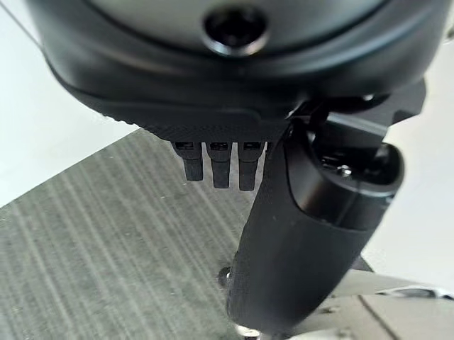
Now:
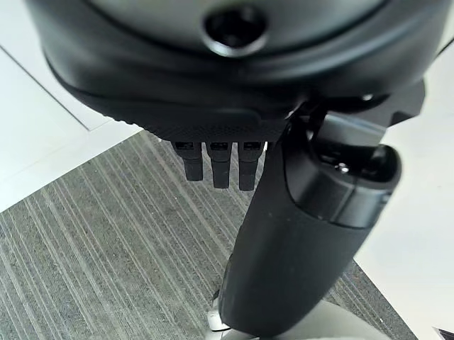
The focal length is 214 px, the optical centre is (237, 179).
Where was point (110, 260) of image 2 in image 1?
[124, 238]
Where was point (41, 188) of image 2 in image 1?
[61, 172]
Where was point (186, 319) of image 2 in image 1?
[193, 294]
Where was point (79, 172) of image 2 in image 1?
[95, 158]
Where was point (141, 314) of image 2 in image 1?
[152, 288]
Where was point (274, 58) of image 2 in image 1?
on the gripper
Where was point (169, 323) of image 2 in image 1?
[177, 296]
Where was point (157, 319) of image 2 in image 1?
[166, 293]
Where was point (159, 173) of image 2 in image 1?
[169, 160]
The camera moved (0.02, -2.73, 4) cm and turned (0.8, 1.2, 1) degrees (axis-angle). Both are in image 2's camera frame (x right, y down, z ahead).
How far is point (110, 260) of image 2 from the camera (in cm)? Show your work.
In image 1: (124, 238)
Lens distortion: small
Corrected for the turn = (124, 238) rotated by (-0.8, -1.2, -1) degrees = (119, 244)
Shift in y = 244 - 260 = -16 px
Pixels from centre = 244 - 179 = 65 px
Depth = (focal length * move down - pixels from centre * move ahead) / shift = (214 * (-2.73) - 65 * 4) / (-16) = (-584.22 - 260) / (-16) = -844.22 / (-16) = 52.8 cm
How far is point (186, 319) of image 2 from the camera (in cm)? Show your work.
In image 1: (193, 294)
Lens distortion: small
Corrected for the turn = (193, 294) rotated by (-0.8, -1.2, -1) degrees = (190, 299)
Shift in y = 299 - 319 = -20 px
Pixels from centre = 299 - 179 = 120 px
Depth = (focal length * move down - pixels from centre * move ahead) / shift = (214 * (-2.73) - 120 * 4) / (-20) = (-584.22 - 480) / (-20) = -1064.22 / (-20) = 53.2 cm
